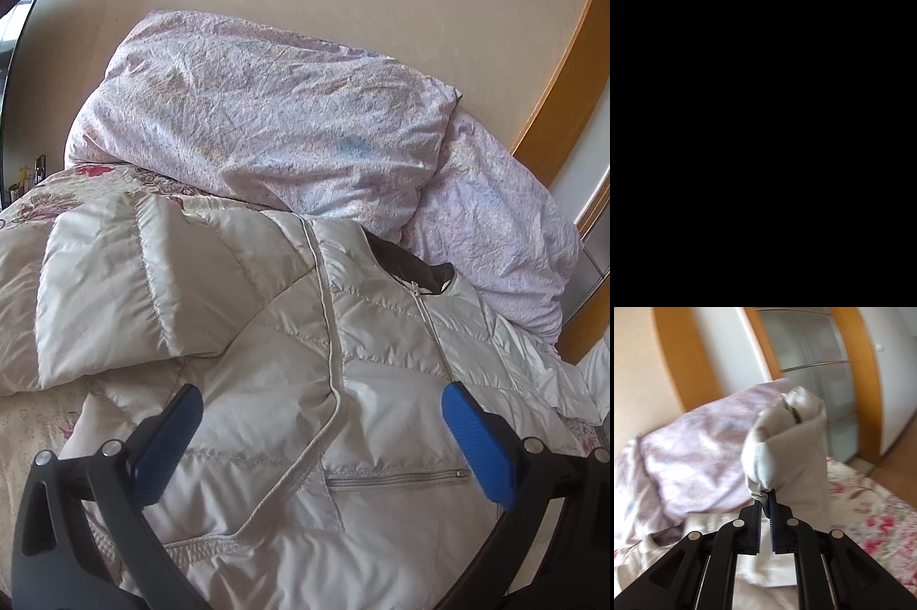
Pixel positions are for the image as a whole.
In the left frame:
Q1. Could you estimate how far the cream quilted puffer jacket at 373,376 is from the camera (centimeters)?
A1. 21.3

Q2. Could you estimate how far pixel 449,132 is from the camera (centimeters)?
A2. 41.0

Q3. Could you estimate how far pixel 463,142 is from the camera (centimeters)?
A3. 40.3

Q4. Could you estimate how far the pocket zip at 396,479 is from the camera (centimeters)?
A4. 14.6

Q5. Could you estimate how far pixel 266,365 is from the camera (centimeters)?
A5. 19.1

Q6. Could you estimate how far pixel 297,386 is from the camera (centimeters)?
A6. 18.1

